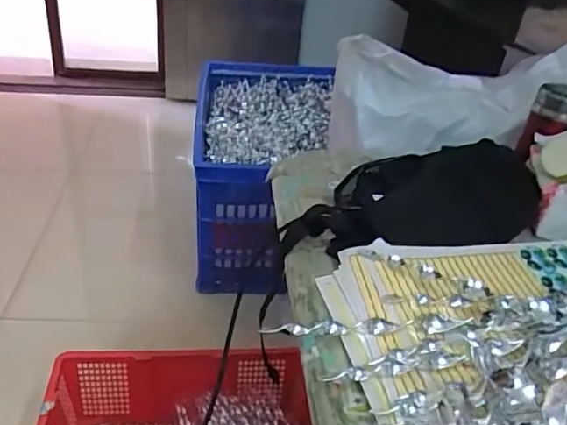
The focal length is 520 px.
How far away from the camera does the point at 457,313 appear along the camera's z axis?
1.770ft

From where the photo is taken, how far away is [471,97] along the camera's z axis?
2.910ft

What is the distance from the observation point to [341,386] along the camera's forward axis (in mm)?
453

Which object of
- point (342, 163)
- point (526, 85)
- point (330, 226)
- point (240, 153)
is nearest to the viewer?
point (330, 226)

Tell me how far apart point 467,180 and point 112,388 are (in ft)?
2.69

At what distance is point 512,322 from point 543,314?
28 millimetres

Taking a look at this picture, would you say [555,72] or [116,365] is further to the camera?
[116,365]

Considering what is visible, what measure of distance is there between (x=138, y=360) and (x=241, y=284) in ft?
1.52

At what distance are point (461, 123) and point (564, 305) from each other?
429 millimetres

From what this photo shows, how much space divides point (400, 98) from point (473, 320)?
0.47m

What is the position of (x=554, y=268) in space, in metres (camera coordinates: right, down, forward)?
(0.302, 0.063, 0.613)

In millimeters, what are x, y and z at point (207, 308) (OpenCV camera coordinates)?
(-220, 273, 1469)

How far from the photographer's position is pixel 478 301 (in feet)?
1.74

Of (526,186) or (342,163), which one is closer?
(526,186)

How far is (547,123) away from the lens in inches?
30.41

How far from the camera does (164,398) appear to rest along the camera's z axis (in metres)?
1.09

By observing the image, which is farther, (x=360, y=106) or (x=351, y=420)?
(x=360, y=106)

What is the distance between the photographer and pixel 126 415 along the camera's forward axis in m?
1.09

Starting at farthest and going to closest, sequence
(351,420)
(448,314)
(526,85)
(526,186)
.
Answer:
(526,85) → (526,186) → (448,314) → (351,420)

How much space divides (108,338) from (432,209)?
3.585 feet

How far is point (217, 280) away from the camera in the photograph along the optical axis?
4.798 ft

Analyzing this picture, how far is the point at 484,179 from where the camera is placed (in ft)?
2.32

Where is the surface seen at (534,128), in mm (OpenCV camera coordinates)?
(363, -123, 785)
